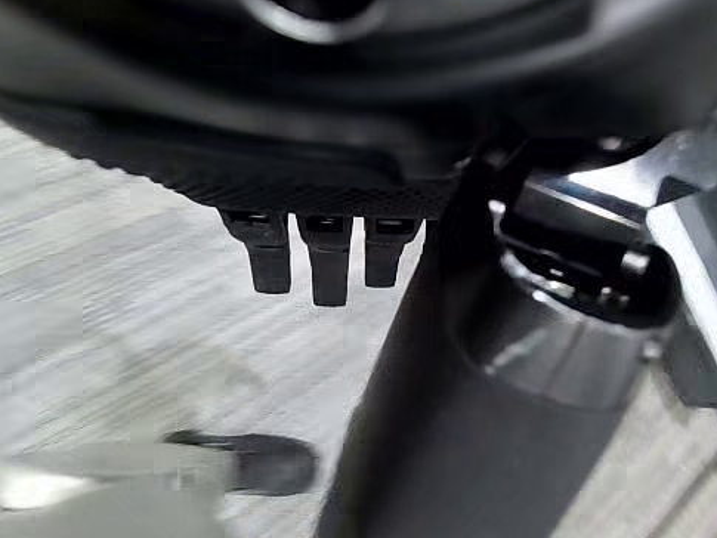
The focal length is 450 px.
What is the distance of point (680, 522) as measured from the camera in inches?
30.30

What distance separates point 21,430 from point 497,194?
0.643 metres

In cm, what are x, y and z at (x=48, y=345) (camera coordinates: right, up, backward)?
(-36.4, -9.1, -55.0)

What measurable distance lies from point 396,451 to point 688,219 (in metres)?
0.788

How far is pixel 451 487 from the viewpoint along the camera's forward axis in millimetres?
67

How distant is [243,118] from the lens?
57mm

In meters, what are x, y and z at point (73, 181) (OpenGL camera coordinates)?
(-0.352, 0.107, -0.589)

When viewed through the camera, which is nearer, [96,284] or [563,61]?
[563,61]

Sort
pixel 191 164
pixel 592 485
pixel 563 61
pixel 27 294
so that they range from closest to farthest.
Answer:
pixel 563 61, pixel 191 164, pixel 27 294, pixel 592 485

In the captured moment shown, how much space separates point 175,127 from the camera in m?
0.060

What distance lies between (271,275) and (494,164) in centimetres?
12.1

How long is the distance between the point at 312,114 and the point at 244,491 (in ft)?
1.997

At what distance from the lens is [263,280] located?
0.175 m

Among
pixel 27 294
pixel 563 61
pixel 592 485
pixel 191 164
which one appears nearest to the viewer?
pixel 563 61

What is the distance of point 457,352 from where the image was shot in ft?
0.206

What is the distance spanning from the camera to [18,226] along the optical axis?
0.565 metres

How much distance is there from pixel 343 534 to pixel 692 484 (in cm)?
102.4

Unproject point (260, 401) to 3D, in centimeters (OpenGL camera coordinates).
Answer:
(-13.1, -17.9, -60.4)

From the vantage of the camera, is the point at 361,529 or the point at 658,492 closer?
the point at 361,529

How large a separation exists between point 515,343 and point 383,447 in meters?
0.031

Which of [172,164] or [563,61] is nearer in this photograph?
[563,61]

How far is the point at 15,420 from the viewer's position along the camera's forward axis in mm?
528

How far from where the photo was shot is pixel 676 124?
0.186ft
